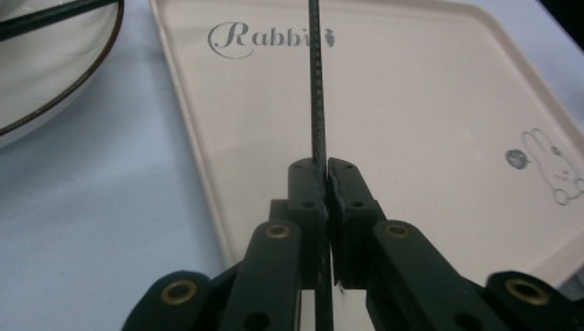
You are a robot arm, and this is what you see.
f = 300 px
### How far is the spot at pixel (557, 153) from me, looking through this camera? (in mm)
About 290 millimetres from the camera.

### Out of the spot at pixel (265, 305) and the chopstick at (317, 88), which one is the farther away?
The chopstick at (317, 88).

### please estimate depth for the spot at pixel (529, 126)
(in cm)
The spot at pixel (529, 126) sits about 29.4 centimetres away.

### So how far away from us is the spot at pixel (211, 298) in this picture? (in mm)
Approximately 59 millimetres.

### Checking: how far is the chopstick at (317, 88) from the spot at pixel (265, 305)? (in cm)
Roughly 9.8 centimetres.

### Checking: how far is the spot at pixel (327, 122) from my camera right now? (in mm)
Maybe 192 millimetres.

